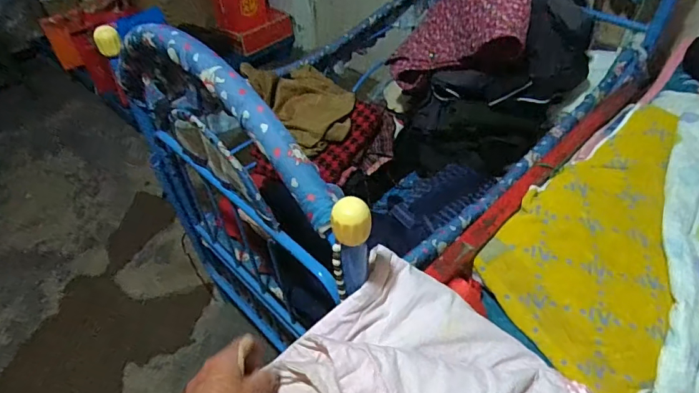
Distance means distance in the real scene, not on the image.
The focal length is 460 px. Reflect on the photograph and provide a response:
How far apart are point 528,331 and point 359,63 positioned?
98.2cm

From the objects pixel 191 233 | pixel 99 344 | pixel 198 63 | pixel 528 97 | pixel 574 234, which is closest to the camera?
pixel 198 63

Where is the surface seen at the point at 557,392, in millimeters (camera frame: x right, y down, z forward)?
(250, 237, 549)

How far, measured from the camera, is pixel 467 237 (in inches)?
27.80

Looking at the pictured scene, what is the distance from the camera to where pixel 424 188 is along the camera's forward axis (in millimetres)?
1166

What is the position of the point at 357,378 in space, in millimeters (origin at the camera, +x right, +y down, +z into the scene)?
(8, 196, 490)

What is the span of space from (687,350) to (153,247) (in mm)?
1549

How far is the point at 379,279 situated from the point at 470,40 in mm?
636

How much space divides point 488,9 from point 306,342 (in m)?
0.784

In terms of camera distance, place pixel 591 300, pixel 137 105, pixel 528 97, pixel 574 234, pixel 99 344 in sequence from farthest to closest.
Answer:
pixel 99 344 > pixel 528 97 > pixel 137 105 > pixel 574 234 > pixel 591 300

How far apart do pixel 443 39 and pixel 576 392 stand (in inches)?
30.71

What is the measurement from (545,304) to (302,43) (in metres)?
2.139

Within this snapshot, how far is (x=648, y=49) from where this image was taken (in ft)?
3.753

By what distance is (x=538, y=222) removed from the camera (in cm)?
72.0

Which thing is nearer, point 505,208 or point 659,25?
point 505,208

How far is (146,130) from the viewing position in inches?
37.92

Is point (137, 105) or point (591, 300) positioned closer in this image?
point (591, 300)

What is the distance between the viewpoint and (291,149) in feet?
1.794

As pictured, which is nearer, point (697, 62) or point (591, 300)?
point (591, 300)

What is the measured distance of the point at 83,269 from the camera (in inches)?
61.73

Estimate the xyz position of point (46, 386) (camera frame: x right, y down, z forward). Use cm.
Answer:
(-87.5, 54.9, 131.9)

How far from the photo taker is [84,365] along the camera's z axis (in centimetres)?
136.7

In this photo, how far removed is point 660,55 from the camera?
4.106ft
